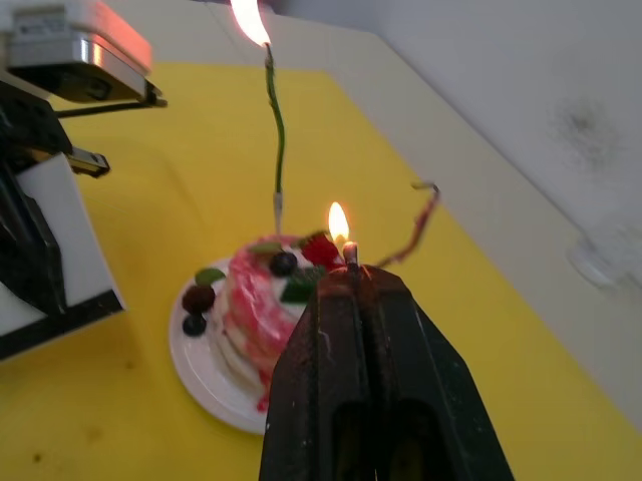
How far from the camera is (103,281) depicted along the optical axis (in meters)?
0.164

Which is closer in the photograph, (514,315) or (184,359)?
(184,359)

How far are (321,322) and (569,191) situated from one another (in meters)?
0.687

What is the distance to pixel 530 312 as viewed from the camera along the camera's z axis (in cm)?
40.6

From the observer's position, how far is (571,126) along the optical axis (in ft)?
1.989

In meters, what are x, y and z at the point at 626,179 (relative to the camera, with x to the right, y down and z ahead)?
(0.449, -0.087, 0.560)

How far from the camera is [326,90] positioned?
54.5cm

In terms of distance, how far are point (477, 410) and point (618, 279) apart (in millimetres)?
582

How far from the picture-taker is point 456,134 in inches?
25.78

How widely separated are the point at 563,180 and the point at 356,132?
371 mm

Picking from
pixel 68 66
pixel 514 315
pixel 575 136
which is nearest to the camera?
pixel 68 66

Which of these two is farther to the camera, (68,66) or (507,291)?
(507,291)

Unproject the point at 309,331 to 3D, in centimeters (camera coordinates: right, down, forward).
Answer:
(-0.2, 1.7, 7.2)

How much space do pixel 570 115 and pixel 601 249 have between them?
0.224 meters

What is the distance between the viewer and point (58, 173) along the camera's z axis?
0.555ft

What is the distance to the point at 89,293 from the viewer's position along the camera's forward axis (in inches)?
6.39

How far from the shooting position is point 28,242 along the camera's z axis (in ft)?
0.520
